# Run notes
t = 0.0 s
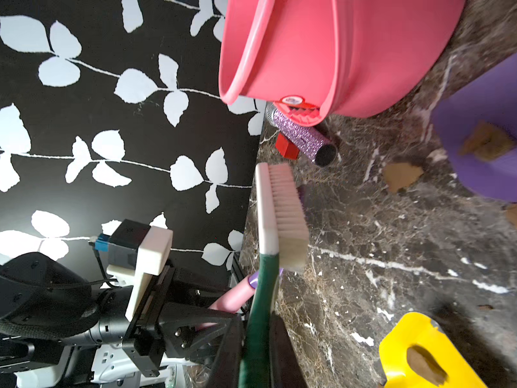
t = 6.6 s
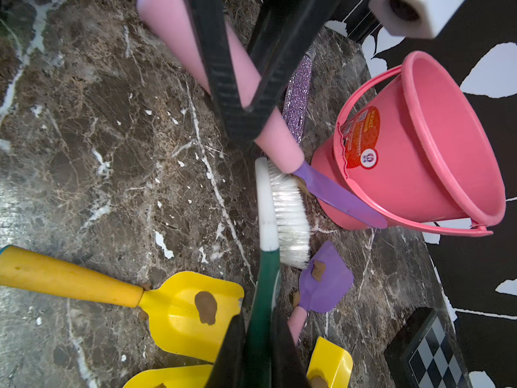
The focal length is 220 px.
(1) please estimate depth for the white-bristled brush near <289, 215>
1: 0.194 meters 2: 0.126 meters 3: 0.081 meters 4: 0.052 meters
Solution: 2
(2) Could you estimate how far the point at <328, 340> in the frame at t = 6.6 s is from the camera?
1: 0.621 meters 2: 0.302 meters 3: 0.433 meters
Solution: 2
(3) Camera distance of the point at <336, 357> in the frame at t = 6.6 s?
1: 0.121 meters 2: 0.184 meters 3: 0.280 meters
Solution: 3
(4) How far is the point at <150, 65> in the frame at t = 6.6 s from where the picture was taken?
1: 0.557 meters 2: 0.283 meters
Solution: 2
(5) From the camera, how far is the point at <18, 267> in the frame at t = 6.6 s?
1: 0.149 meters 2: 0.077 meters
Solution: 1
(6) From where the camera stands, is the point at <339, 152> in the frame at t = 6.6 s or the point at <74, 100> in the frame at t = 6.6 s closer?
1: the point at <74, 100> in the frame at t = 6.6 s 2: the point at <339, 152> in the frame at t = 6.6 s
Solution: 1
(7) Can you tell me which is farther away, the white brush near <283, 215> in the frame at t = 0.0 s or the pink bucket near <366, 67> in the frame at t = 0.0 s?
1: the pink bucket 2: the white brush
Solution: 1
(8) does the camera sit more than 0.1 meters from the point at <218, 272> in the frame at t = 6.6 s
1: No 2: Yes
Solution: 2
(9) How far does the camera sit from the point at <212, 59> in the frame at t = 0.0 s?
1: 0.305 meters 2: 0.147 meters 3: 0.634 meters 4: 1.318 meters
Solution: 3
